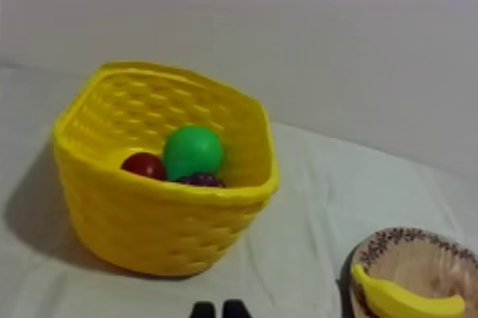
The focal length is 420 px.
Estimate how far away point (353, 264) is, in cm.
40.1
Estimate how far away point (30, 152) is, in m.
0.47
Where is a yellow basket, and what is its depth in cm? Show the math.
Location: (159, 226)
Opposite edges: (54, 127), (259, 211)
Size in pixels = √((259 − 54)² + (211 − 127)²) = 222 px
Physical size ≈ 17.6 cm
Distance from the camera = focal length × physical size / size in pixels = 420 × 17.6 / 222 = 33.3 cm
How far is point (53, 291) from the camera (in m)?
0.32
